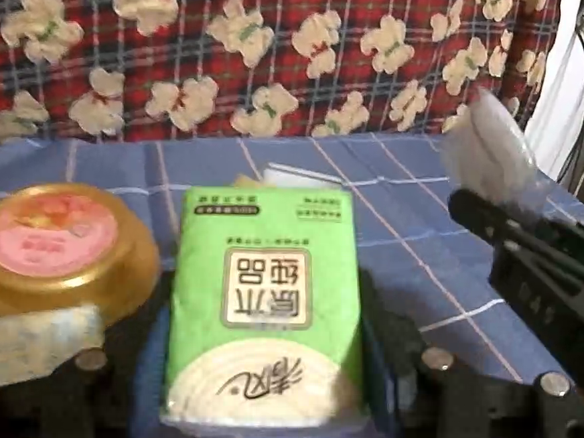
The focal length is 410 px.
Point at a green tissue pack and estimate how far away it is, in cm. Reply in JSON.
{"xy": [263, 338], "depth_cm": 9.2}
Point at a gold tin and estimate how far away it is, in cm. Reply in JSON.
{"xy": [59, 244], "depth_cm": 19.5}
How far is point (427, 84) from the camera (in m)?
0.520
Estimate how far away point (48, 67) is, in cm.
34.6
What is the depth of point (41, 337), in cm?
14.0
